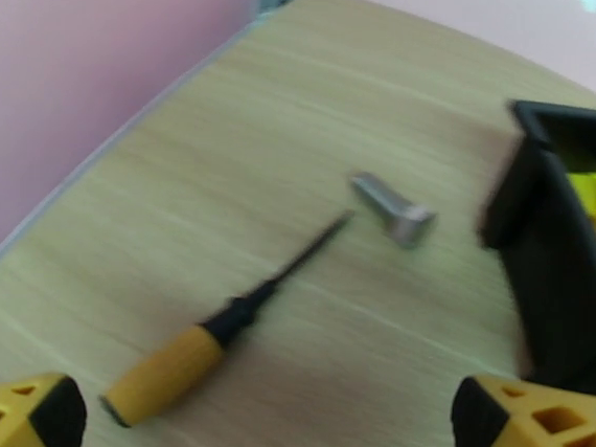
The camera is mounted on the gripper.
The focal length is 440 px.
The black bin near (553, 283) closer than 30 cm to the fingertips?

yep

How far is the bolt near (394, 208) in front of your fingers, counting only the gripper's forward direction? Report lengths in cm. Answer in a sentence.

The gripper's remaining advance to be level with the bolt near (394, 208) is 13.8 cm.

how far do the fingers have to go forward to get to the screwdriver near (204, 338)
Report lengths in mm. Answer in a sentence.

Along where the gripper points, the separation between its tips and the screwdriver near (204, 338) is 69 mm.

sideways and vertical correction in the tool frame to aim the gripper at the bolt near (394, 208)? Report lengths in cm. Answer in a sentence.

The alignment correction needed for the bolt near (394, 208) in gripper coordinates is 6.7 cm right and 2.9 cm down.

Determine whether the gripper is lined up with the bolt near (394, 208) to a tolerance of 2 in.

nope

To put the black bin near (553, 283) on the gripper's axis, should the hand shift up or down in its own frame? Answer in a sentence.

To aim directly at the black bin near (553, 283), the end effector must shift, in its own frame, down.

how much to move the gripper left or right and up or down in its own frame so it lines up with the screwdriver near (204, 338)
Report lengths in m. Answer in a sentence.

Aligning the claw with the screwdriver near (204, 338) in the tool frame takes 0.027 m left and 0.051 m down.

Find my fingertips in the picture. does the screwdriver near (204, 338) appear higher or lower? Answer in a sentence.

The screwdriver near (204, 338) is higher in the picture.

